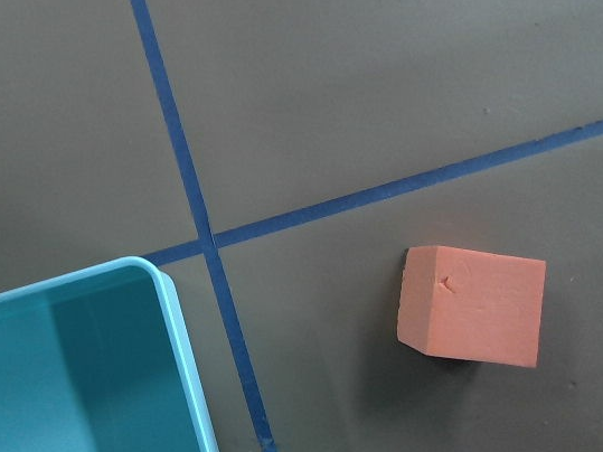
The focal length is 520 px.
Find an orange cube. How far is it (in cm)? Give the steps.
Pixel: (473, 304)
Edge pixels: (399, 296), (541, 313)
Size in the image = √((541 − 399)² + (313 − 296)²) = 143 px
Physical size ≈ 8.2 cm
Distance = focal length × physical size ÷ size in the image = 520 × 8.2 ÷ 143 = 29.8 cm
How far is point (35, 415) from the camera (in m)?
0.330
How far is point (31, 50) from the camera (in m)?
0.345
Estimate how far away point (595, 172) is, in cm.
35.6
